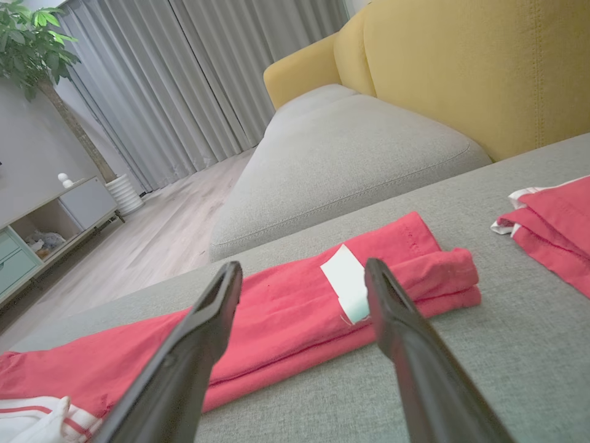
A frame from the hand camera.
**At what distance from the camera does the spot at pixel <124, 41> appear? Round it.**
3.17 metres

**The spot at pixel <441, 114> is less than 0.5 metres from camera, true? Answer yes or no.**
no

